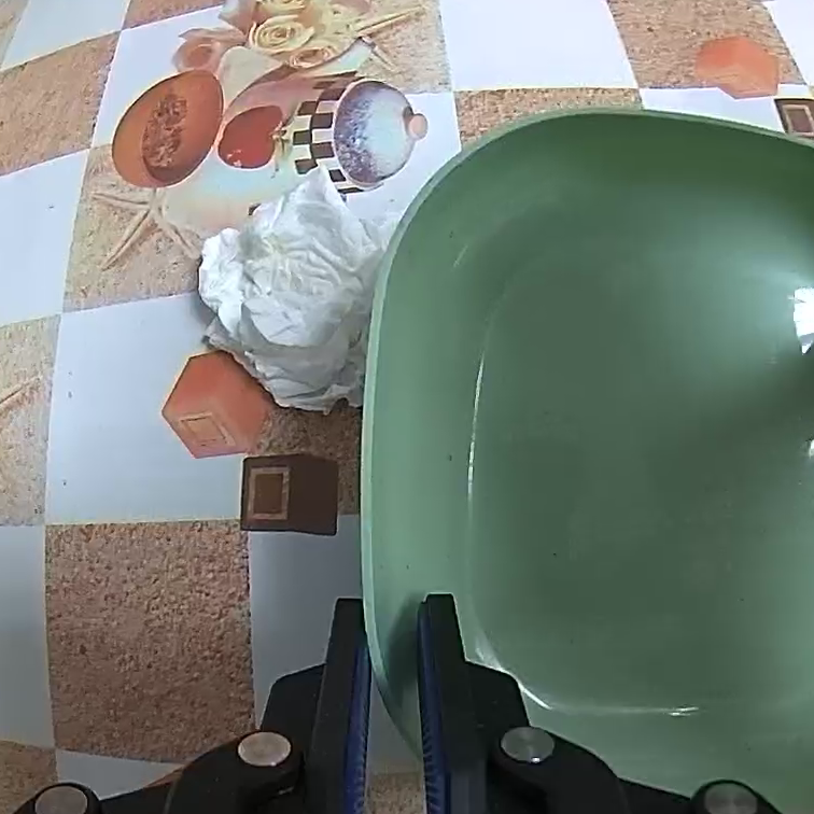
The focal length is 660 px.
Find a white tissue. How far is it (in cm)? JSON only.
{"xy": [289, 283], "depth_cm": 16.1}
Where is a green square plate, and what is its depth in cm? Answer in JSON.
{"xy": [719, 536], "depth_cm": 12.6}
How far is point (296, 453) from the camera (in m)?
0.169
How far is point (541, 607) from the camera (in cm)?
13.0
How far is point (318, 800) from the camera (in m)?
0.070
